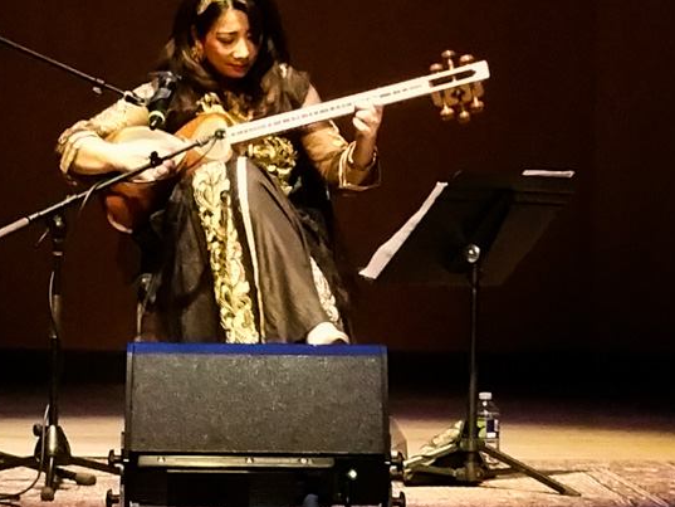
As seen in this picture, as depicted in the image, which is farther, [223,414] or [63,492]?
[63,492]

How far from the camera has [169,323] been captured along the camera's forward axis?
691 cm

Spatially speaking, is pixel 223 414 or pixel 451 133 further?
pixel 451 133

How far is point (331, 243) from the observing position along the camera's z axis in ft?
23.3

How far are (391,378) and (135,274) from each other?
4.59 metres

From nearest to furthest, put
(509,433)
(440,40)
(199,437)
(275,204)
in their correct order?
(199,437) → (275,204) → (509,433) → (440,40)

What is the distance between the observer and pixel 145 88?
7154 millimetres

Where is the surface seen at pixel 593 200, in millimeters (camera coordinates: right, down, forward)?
(1018, -210, 11975)

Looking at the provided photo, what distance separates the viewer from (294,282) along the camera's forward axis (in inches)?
257

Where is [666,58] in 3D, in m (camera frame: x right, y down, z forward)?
(1.29, -0.77, 11.85)

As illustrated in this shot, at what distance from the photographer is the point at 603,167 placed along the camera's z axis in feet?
39.1

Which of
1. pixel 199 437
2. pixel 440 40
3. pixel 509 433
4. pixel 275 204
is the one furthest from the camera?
pixel 440 40

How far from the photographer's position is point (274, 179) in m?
7.02

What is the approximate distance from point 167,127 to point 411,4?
181 inches

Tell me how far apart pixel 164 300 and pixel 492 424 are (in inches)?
51.4

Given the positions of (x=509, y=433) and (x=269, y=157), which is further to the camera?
(x=509, y=433)

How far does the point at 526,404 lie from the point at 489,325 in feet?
4.18

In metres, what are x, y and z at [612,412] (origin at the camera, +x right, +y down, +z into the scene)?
(0.94, 0.54, 10.35)

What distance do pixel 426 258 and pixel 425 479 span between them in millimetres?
553

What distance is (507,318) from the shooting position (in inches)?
471

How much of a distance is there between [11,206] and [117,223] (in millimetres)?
4649

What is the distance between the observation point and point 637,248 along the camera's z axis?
1192cm

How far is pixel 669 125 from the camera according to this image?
38.9 feet
